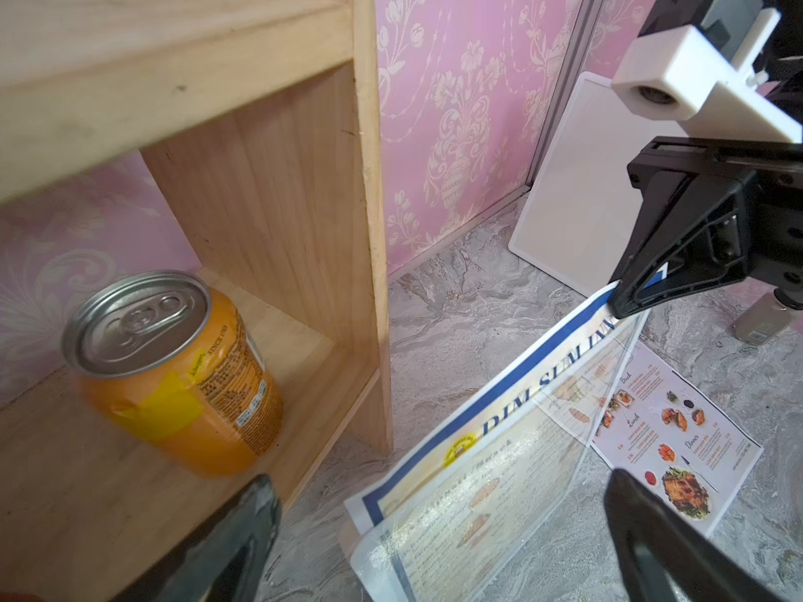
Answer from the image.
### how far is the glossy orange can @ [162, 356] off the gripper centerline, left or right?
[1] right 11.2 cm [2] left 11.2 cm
[2]

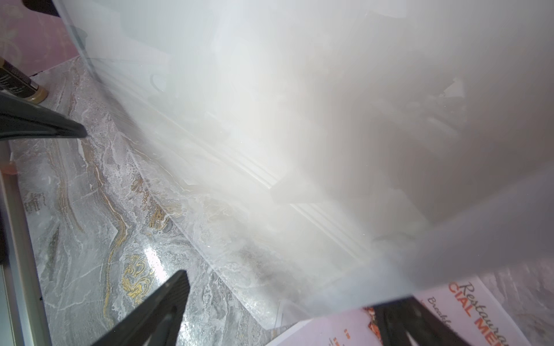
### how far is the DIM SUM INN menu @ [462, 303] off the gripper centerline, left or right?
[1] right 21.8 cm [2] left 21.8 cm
[1]

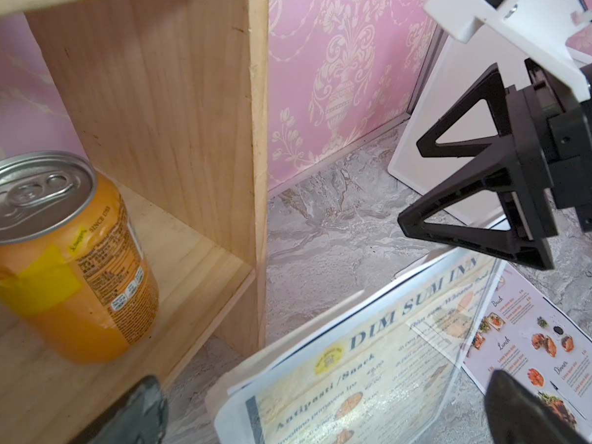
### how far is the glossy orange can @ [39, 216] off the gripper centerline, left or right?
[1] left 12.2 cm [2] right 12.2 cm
[1]

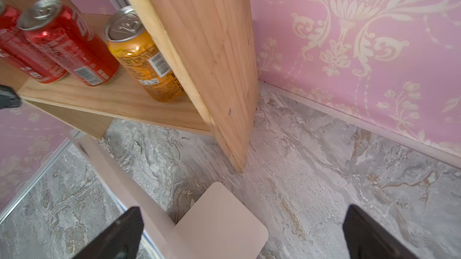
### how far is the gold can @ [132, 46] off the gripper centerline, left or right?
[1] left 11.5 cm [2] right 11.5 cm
[1]

